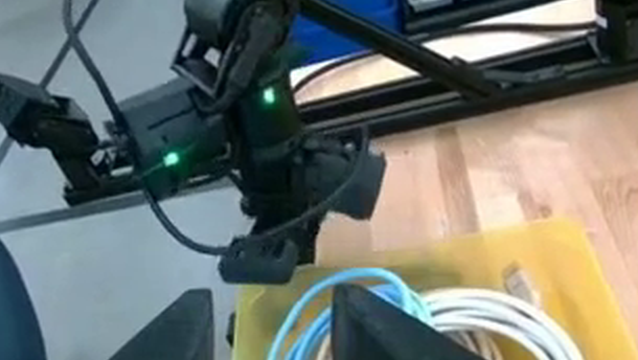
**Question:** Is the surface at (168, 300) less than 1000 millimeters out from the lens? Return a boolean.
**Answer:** False

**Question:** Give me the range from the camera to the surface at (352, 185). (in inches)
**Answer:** 20.8

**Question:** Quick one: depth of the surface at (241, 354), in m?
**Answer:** 0.511

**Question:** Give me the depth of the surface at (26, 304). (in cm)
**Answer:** 121.3

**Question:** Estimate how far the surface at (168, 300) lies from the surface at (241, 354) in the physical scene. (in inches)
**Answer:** 55.8

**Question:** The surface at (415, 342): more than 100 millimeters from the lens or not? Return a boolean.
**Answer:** False

